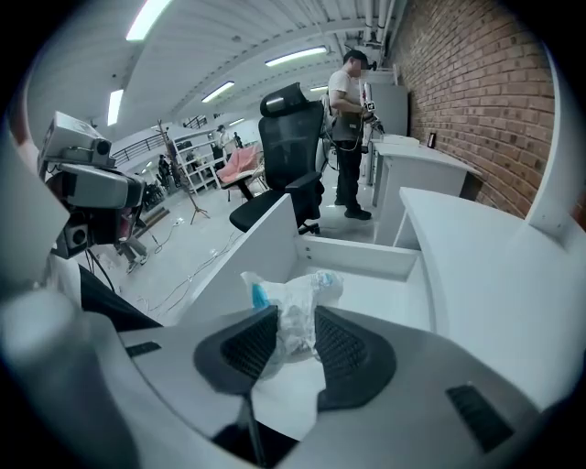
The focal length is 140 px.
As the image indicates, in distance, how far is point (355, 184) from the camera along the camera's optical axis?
1199mm

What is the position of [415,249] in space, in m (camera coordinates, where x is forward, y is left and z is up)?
(0.248, -0.262, -0.025)

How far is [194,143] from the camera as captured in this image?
10.996 feet

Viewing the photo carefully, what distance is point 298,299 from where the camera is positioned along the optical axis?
0.112 m

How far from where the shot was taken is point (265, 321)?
3.44 inches

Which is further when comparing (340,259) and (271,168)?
(271,168)

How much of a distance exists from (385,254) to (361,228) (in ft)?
3.700

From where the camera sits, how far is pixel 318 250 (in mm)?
341

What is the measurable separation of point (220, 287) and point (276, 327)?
0.343 feet

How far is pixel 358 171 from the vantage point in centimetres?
113.3

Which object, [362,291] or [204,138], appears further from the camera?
[204,138]

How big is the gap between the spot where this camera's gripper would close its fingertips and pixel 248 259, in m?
0.124

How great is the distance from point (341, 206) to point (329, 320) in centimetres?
169.2

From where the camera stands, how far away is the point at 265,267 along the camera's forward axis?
252 millimetres

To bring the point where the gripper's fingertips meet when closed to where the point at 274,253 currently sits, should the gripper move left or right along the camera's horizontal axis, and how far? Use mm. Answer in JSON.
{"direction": "left", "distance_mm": 37}

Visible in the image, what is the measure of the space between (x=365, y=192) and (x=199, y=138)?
5.240 metres

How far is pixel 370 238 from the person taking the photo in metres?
1.176

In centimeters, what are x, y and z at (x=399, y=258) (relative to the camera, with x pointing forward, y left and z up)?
(25.8, -22.5, -4.5)

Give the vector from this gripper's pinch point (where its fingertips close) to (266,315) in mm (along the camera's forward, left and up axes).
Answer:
(-16, 14, -3)

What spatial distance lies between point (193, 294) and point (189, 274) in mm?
1510

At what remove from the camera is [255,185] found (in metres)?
2.509

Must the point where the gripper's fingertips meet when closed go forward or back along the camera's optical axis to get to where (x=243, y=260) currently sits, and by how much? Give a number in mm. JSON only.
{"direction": "forward", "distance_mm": 91}

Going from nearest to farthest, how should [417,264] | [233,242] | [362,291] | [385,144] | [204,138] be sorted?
[417,264] < [362,291] < [385,144] < [233,242] < [204,138]

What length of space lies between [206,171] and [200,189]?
23.33 inches

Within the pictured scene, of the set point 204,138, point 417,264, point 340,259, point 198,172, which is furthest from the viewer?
point 204,138

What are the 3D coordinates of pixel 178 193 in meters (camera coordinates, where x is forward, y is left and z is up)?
(3.486, 3.762, 1.418)
